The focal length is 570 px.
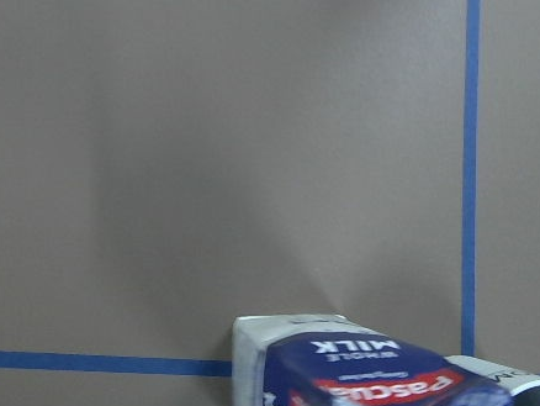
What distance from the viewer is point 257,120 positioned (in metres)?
0.385

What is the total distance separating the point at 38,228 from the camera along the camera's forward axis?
35.4 cm

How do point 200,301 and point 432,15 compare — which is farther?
point 432,15

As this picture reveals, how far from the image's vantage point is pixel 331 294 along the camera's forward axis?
385mm

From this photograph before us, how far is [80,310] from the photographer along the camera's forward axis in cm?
35.4

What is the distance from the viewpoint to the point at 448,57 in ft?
1.361

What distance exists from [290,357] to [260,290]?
13.0 cm

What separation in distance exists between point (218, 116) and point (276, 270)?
109mm

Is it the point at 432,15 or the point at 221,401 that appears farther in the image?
the point at 432,15

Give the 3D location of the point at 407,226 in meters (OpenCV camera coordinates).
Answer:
(0.095, 0.016, 0.399)

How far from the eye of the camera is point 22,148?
0.356 metres

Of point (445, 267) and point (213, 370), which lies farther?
point (445, 267)

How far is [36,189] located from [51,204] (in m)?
0.013

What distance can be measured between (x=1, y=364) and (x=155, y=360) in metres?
0.092

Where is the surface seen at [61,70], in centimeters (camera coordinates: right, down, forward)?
(-13.3, -8.4, 36.4)

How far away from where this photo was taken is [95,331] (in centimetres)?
35.5

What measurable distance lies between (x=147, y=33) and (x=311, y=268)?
189 mm

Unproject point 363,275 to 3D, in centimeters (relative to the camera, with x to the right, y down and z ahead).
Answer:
(6.3, 4.9, 39.0)

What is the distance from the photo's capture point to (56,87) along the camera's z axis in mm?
363

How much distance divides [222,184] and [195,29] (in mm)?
105

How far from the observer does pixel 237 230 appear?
1.236ft
